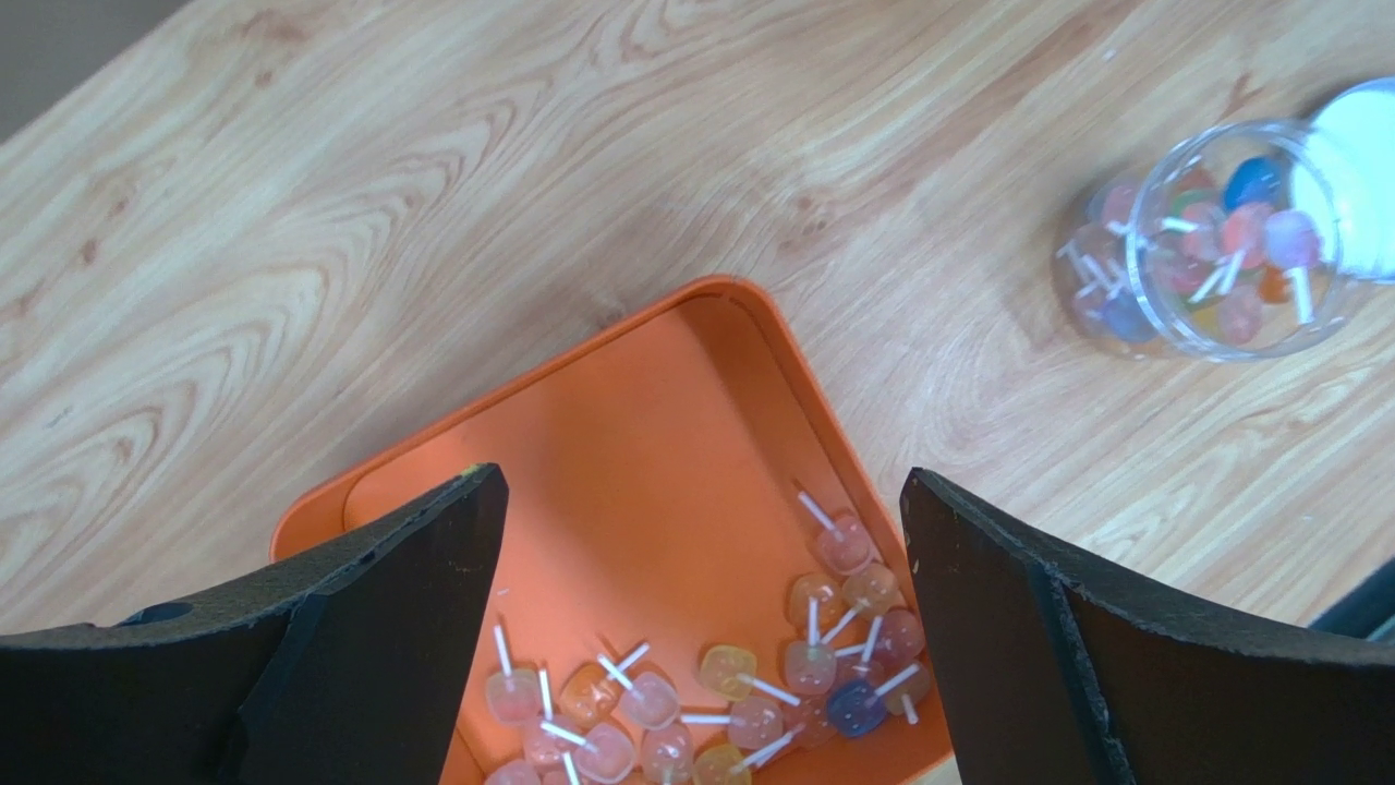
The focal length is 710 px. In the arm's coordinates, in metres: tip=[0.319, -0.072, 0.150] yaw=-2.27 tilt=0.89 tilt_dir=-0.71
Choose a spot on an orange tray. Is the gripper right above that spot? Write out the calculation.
Orange tray: at (660, 437)
Going straight down, the gripper lands at: (698, 451)
Error right in the picture ≈ -0.015 m
Error up in the picture ≈ 0.006 m
Picture right, in the arm's axes = (cos(yaw), sin(yaw)) = (cos(-2.27), sin(-2.27)) = (-0.644, -0.765)
Picture up, in the arm's axes = (-sin(yaw), cos(yaw)) = (0.765, -0.644)
Move = error right · picture right + error up · picture up = -0.015 · (-0.644, -0.765) + 0.006 · (0.765, -0.644) = (0.014, 0.008) m
Target = tip + move = (0.319, -0.072) + (0.014, 0.008) = (0.333, -0.064) m
Length of the move = √(0.014² + 0.008²) = 0.016 m
Lined up (within 0.02 m)? 0.016 < 0.02, so yes
